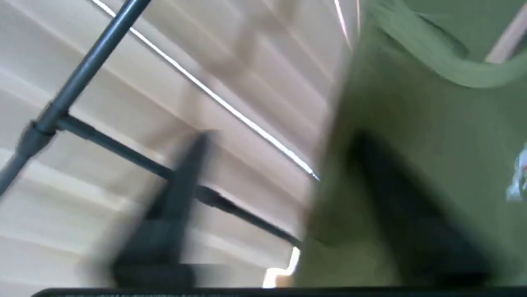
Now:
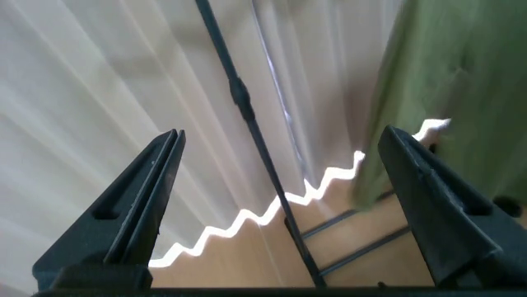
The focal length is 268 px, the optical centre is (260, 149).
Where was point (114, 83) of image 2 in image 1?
[123, 199]
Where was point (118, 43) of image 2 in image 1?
[109, 171]
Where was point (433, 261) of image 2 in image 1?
on the gripper
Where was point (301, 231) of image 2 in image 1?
hidden
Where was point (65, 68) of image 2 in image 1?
[82, 206]
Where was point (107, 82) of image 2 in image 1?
[117, 201]
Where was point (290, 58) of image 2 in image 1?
[263, 109]
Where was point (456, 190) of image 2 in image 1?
on the gripper
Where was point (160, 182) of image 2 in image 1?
on the gripper
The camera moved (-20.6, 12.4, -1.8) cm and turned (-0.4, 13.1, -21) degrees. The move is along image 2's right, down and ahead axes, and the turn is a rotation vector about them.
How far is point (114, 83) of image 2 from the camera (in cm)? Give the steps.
In image 1: (123, 199)
Lens distortion: small
Corrected for the turn = (123, 199) rotated by (0.4, -13.1, 21) degrees = (24, 132)
Disparity in x = 24 - 114 = -90 px
Pixels from centre = 24 - 260 = -236 px
Depth = (focal length × move right - pixels from centre × move ahead) / disparity = (268 × (-20.6) - (-236) × (-1.8)) / (-90) = (-5520.8 - 424.8) / (-90) = -5945.6 / (-90) = 66.1 cm
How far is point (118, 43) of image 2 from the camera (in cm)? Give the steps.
In image 1: (109, 171)
Lens distortion: small
Corrected for the turn = (109, 171) rotated by (0.4, -13.1, 21) degrees = (19, 95)
Disparity in x = 19 - 118 = -99 px
Pixels from centre = 19 - 260 = -241 px
Depth = (focal length × move right - pixels from centre × move ahead) / disparity = (268 × (-20.6) - (-241) × (-1.8)) / (-99) = (-5520.8 - 433.8) / (-99) = -5954.6 / (-99) = 60.1 cm
